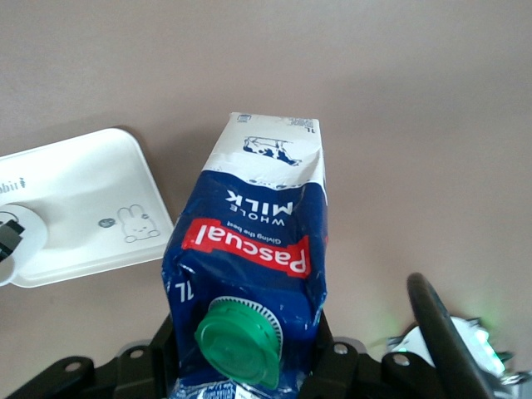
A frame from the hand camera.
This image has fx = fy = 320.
How far does the green cap near column 237, row 340 lie from the point of view of this shot? (Unit: inches) No need to be exact. Digits only. 4
Let's figure out how wide the green cap near column 237, row 340 is. (Unit: inches) No need to be exact. Digits only. 1
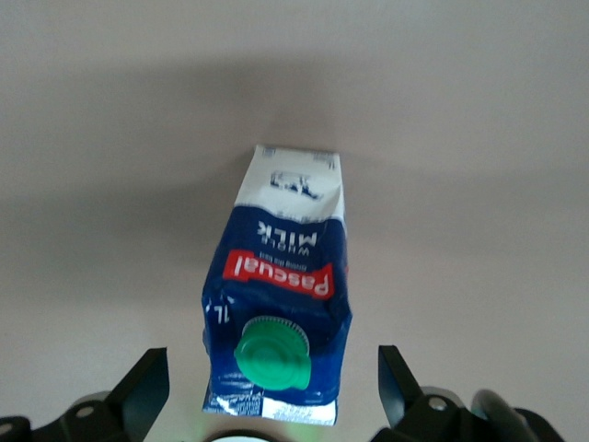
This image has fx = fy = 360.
How far does the green cap near column 272, row 358 lie from the point of view of this shot? (Unit: inches) No need to be exact. Digits only. 6
